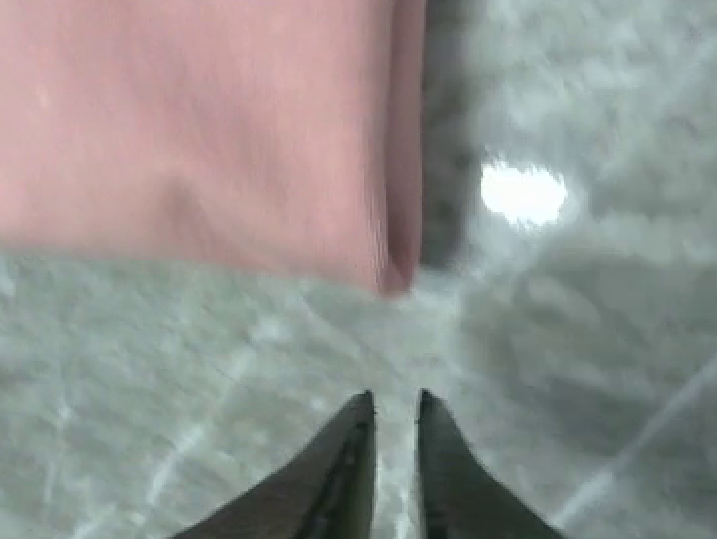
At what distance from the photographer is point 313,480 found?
0.100 metres

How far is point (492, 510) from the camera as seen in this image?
8.7 cm

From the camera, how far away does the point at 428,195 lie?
0.161m

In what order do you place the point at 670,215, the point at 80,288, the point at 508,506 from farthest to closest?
the point at 80,288 > the point at 670,215 > the point at 508,506

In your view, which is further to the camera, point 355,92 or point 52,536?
point 52,536

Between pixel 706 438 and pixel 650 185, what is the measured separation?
0.171ft

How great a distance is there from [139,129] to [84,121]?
1.6cm

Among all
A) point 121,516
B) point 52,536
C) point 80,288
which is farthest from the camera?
point 52,536

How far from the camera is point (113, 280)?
0.693 feet

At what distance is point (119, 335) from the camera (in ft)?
0.711

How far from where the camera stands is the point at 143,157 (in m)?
0.175

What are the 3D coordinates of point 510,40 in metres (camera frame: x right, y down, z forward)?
(0.028, -0.042, 0.144)

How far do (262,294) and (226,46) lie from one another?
2.28 inches

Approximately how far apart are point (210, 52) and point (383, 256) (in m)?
0.054

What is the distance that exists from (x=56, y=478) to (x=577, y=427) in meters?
0.172

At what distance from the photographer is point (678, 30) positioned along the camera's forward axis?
0.130 metres

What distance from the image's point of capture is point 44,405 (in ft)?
0.794

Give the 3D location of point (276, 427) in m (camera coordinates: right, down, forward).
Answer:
(-0.021, 0.040, 0.200)

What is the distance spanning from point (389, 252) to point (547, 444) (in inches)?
2.15

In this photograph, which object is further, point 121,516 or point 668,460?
point 121,516

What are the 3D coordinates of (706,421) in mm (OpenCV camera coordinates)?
(68, 30, 147)

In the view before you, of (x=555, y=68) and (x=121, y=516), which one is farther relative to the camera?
(x=121, y=516)

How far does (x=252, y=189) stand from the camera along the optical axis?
16.5 cm
